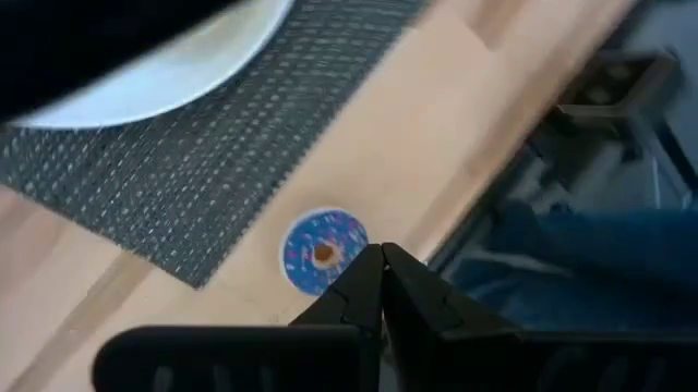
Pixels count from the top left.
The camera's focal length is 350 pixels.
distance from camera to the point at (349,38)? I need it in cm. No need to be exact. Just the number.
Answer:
18
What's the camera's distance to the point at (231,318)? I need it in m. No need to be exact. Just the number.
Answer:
0.19
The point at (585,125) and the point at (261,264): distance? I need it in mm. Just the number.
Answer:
197
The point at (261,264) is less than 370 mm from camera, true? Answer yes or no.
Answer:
yes
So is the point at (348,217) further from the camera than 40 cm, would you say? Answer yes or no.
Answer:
no
